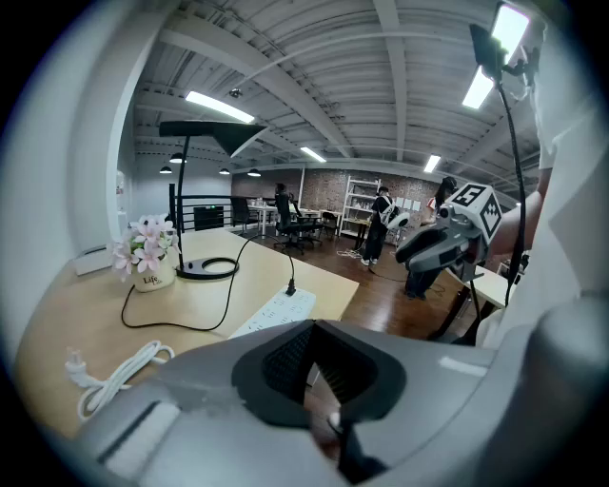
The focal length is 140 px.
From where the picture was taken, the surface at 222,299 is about 33.3 centimeters away.
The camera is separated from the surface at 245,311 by 31.0 centimeters.
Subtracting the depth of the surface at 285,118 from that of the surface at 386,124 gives -41.9 centimeters.
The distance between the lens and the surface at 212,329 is 24.0 centimeters.
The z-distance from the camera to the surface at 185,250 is 53.4 centimeters.
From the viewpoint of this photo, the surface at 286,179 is 502.0 centimeters away.
